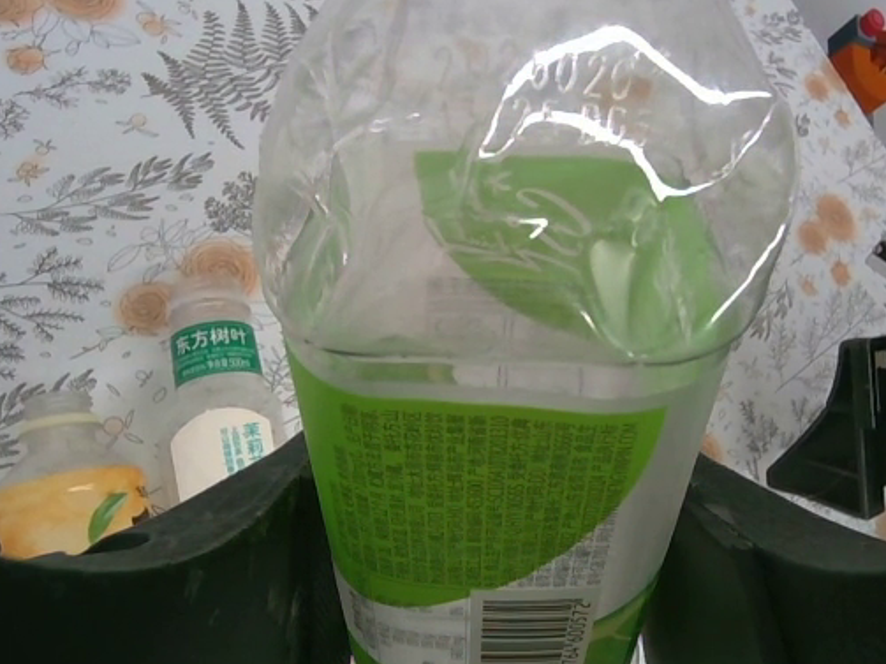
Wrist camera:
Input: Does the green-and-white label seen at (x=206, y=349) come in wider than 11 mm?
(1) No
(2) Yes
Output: 2
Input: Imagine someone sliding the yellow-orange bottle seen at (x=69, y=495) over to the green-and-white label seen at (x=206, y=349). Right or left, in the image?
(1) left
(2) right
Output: 2
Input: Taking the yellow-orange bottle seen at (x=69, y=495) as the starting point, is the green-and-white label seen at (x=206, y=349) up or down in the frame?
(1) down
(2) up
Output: 2
